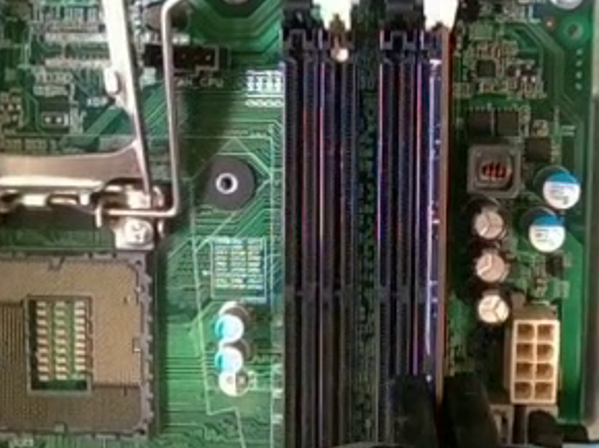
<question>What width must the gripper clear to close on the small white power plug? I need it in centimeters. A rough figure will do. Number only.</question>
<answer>1</answer>
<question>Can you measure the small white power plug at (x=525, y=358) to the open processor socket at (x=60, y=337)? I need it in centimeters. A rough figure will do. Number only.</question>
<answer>10</answer>
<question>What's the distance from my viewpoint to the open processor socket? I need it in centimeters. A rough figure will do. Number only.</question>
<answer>18</answer>
